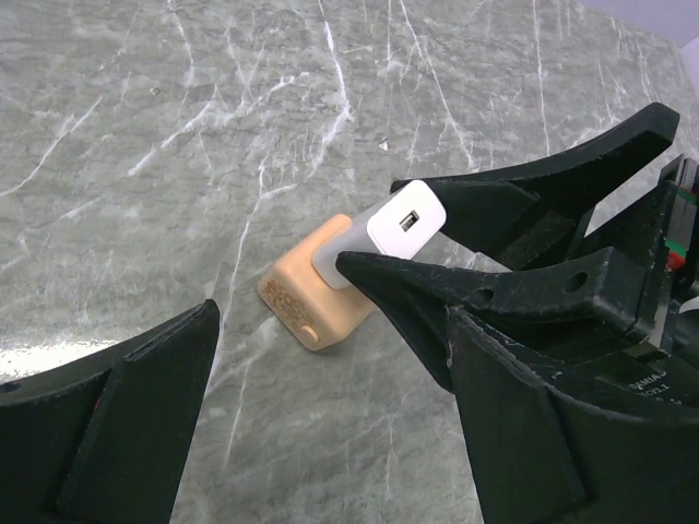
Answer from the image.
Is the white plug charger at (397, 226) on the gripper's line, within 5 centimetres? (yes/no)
yes
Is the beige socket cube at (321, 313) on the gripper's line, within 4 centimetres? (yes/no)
no
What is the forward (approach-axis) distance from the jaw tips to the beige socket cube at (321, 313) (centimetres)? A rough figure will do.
Along the gripper's pointing direction, the beige socket cube at (321, 313) lies ahead of the fingertips by 5 centimetres.
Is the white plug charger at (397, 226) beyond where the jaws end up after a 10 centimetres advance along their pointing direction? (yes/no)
no
